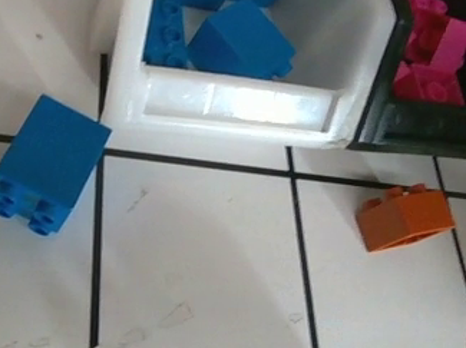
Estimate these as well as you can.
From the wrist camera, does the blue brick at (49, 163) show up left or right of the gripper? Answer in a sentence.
To line up with the blue brick at (49, 163), the gripper must shift left.
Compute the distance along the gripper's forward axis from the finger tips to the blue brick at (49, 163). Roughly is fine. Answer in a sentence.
Looking down the gripper's axis, the fingertips are behind the blue brick at (49, 163) by 11 centimetres.
